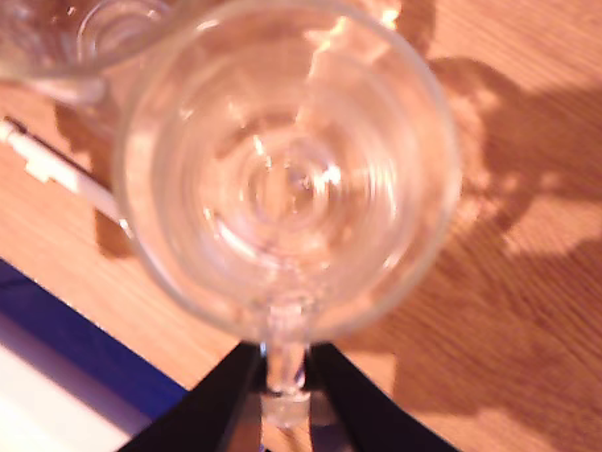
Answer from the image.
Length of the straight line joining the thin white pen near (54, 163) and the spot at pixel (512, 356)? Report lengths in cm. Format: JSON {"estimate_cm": 18.6}
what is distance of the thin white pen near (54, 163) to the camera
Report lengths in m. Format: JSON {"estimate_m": 0.229}
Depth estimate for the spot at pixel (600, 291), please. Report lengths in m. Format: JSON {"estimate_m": 0.215}
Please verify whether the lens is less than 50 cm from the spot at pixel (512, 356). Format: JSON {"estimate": true}
